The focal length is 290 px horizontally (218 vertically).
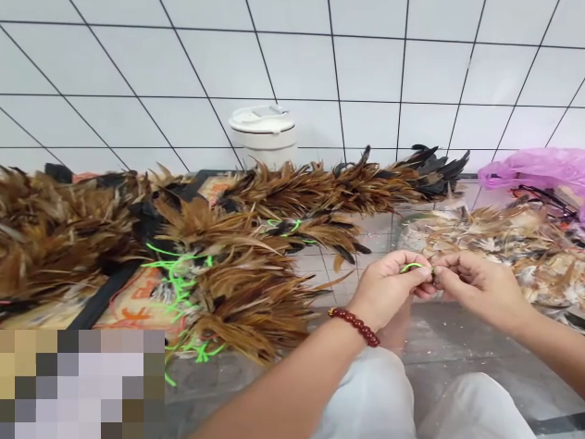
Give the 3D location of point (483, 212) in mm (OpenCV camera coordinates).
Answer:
(283, -21, 389)

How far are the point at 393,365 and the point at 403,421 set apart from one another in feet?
0.363

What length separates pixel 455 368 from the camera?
827mm

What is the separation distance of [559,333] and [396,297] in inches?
6.12

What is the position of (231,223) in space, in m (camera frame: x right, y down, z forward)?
(-0.059, 0.008, 0.357)

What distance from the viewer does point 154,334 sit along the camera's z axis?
325mm

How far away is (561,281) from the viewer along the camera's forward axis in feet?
0.885

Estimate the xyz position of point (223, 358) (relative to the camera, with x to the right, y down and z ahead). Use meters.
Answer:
(-0.066, 0.180, 0.304)

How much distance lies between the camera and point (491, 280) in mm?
227

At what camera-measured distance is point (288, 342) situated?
30.0 cm

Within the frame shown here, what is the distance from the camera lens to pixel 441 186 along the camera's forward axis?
0.460 m

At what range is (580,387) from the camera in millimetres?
161

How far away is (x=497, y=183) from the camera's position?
0.485 m

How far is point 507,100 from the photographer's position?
0.443 m

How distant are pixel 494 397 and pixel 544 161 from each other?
55.5 centimetres

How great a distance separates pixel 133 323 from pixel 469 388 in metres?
0.536
